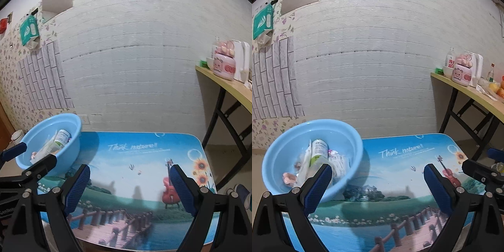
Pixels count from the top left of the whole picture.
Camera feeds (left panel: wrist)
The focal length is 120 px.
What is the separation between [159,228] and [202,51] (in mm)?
829

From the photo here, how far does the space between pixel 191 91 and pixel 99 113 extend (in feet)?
2.286

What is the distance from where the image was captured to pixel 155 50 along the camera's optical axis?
57.0 centimetres

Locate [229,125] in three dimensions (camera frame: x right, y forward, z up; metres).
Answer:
(0.541, 0.443, 0.013)

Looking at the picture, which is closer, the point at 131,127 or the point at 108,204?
the point at 108,204

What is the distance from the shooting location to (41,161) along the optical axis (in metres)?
0.107

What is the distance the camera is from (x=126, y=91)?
30.31 inches

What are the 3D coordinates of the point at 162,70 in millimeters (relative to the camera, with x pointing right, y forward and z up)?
(219, 638, 335)

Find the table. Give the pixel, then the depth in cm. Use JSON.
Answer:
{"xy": [129, 147], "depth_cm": 36.7}

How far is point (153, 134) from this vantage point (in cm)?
40.7

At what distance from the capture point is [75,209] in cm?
21.1

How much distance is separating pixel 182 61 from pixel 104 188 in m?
0.730

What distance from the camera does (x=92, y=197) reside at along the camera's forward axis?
0.780 ft

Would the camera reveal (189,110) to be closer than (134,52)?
No

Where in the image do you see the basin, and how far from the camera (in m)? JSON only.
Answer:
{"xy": [71, 143], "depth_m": 0.262}

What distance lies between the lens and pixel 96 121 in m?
0.977

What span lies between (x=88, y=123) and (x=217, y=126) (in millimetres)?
1109

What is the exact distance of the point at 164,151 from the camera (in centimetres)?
33.8

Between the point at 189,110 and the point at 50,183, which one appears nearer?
the point at 50,183
